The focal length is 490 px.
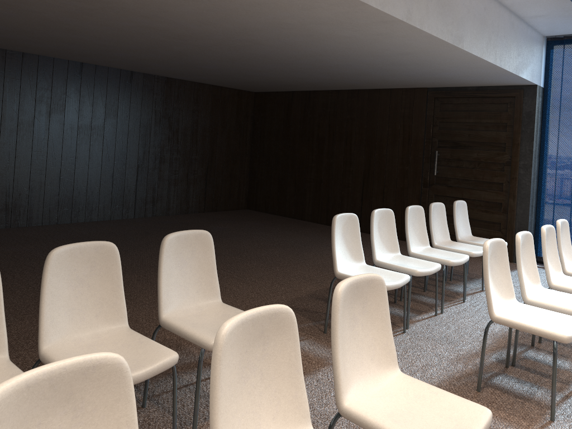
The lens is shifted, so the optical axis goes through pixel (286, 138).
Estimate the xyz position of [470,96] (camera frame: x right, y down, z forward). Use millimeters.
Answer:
(2733, -621, 7247)

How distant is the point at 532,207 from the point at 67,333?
630 cm

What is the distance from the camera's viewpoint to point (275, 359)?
5.37 ft

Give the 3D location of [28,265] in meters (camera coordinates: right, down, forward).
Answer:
(-2.66, 1.31, 5.05)

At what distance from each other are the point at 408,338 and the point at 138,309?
85.5 inches

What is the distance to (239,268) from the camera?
5.47m

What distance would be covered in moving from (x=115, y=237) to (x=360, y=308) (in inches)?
210

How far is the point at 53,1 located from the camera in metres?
3.97

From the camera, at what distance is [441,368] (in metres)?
3.29

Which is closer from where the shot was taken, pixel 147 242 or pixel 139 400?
pixel 139 400

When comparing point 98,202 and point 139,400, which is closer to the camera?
point 139,400

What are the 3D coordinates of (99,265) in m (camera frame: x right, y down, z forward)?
(-0.92, 0.62, 2.42)

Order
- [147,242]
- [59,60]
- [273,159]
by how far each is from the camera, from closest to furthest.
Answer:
[147,242], [59,60], [273,159]

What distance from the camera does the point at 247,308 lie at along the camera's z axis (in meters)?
4.20

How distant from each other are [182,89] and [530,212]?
5.98 metres

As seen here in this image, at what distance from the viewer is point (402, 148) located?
312 inches

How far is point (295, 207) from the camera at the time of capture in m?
9.37

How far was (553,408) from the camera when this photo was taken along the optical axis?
272cm

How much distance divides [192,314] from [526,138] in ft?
18.4

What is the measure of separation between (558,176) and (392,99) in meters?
2.69

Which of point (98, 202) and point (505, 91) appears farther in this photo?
point (98, 202)

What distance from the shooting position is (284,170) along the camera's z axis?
9605 mm

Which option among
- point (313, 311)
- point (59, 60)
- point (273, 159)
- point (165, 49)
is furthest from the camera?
point (273, 159)
